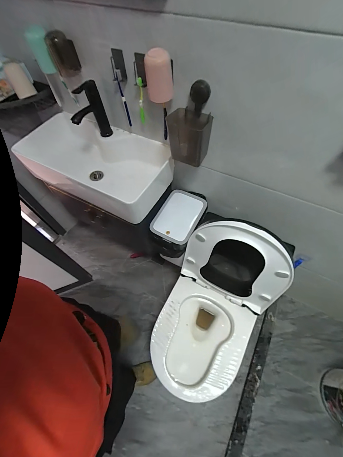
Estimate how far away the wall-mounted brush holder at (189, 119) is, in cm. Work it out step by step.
Edges: (200, 79), (187, 164)
Actual size ≈ 26.6 cm
Apparent size = √((200 − 187)² + (164 − 79)²) = 86 px
Focal length ≈ 200 px
Depth = focal length × actual size ÷ apparent size = 200 × 26.6 ÷ 86 = 61.9 cm
